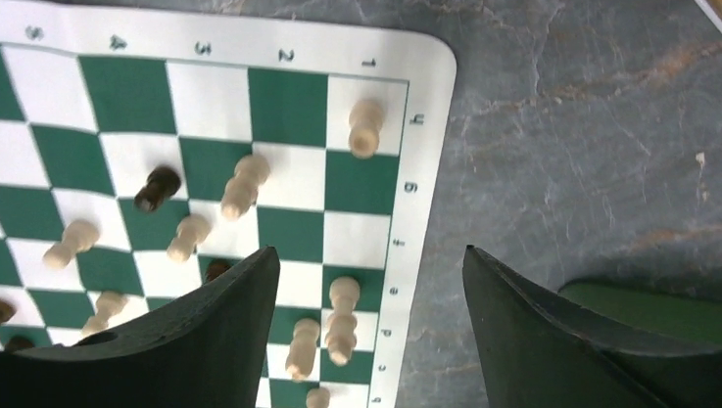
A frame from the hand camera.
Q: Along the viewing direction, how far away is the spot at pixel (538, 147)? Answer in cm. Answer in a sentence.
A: In this image, the depth of the spot at pixel (538, 147) is roughly 21.0 centimeters.
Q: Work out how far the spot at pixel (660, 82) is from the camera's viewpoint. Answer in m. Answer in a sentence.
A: The distance from the camera to the spot at pixel (660, 82) is 0.191 meters.
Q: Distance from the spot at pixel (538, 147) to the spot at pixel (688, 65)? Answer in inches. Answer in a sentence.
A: Measured in 3D, the distance from the spot at pixel (688, 65) to the spot at pixel (538, 147) is 2.9 inches.
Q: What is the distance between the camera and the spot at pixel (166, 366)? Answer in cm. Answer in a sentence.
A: The spot at pixel (166, 366) has a depth from the camera of 7.1 centimeters.
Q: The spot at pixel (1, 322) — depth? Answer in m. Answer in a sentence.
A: Along the camera's viewing axis, the spot at pixel (1, 322) is 0.274 meters out.
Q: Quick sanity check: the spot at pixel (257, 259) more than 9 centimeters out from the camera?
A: yes
